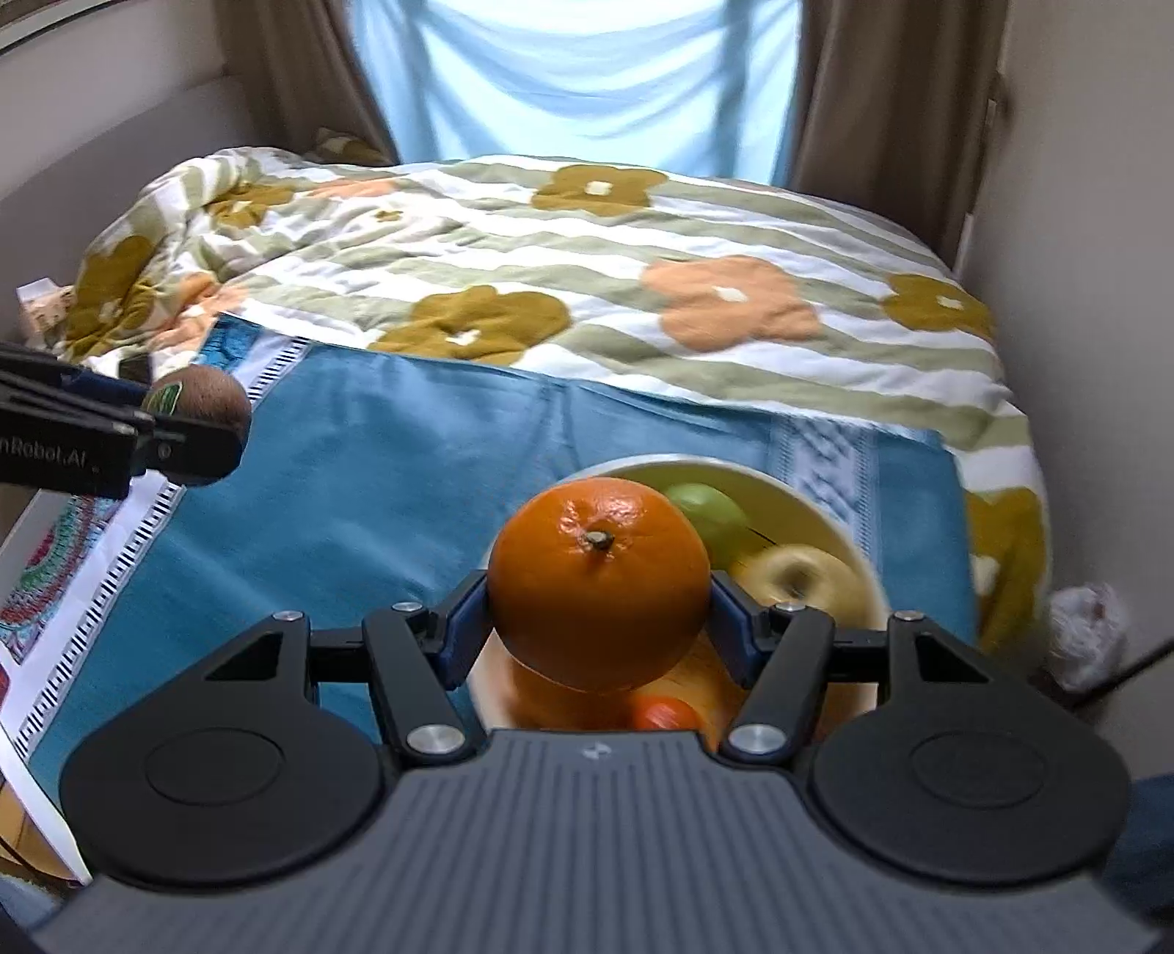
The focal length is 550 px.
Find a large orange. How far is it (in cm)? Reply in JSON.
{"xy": [596, 571], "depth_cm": 11.5}
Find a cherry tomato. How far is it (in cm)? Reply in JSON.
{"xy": [650, 710], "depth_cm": 21.3}
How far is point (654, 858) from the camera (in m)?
0.04
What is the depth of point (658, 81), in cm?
126.2
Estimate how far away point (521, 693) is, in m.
0.22
